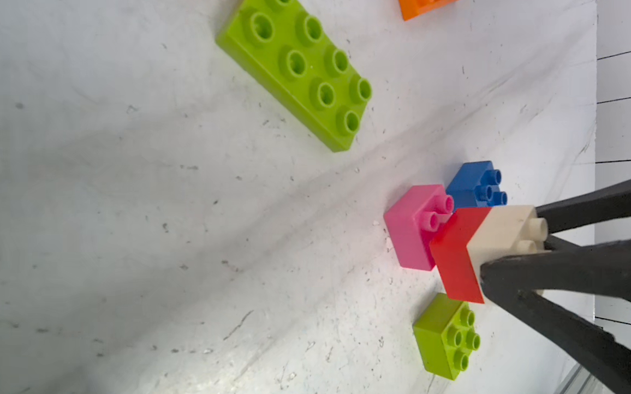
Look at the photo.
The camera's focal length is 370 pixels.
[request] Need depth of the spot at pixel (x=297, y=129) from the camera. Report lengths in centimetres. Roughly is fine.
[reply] roughly 15 centimeters
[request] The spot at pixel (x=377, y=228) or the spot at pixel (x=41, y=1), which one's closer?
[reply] the spot at pixel (x=41, y=1)
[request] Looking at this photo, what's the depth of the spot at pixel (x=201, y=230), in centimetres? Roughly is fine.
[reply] roughly 12 centimeters
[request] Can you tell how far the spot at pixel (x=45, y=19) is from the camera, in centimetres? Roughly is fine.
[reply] roughly 10 centimeters
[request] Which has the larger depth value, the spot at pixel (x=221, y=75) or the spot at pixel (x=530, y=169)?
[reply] the spot at pixel (x=530, y=169)
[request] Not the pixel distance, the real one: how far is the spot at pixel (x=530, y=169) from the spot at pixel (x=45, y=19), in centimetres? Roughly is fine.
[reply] roughly 34 centimeters
